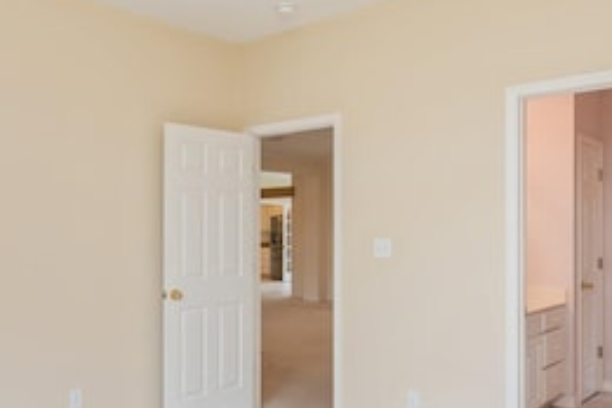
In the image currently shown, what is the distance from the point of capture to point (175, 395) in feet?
13.1

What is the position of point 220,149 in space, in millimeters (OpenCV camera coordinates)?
(-622, -362, 4394)

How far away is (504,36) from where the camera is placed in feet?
11.4

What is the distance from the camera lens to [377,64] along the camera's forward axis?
396 centimetres

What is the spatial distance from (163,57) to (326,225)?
8.18 meters

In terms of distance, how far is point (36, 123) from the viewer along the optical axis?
3.43 m

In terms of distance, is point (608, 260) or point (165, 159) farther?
point (608, 260)

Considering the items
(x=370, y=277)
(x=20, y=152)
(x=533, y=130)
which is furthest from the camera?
(x=533, y=130)

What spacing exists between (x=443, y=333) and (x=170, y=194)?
6.16ft

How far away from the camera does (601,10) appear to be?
3.19m

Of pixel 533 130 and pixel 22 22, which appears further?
pixel 533 130

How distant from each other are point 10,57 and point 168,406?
229 centimetres

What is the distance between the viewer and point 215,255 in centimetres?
432

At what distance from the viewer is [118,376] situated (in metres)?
3.80

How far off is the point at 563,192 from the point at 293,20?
2.45 metres

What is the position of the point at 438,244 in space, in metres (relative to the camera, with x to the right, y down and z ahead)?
(0.72, 0.24, 3.66)

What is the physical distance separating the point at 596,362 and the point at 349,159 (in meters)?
2.91

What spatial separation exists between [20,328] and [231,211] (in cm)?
168

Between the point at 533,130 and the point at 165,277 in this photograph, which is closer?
the point at 165,277

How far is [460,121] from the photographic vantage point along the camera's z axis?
11.9 ft

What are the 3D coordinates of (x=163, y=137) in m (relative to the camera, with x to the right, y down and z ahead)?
(-0.95, -0.42, 4.08)

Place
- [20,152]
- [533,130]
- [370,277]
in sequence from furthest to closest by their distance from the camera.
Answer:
[533,130]
[370,277]
[20,152]

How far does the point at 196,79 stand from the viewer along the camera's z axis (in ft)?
14.5
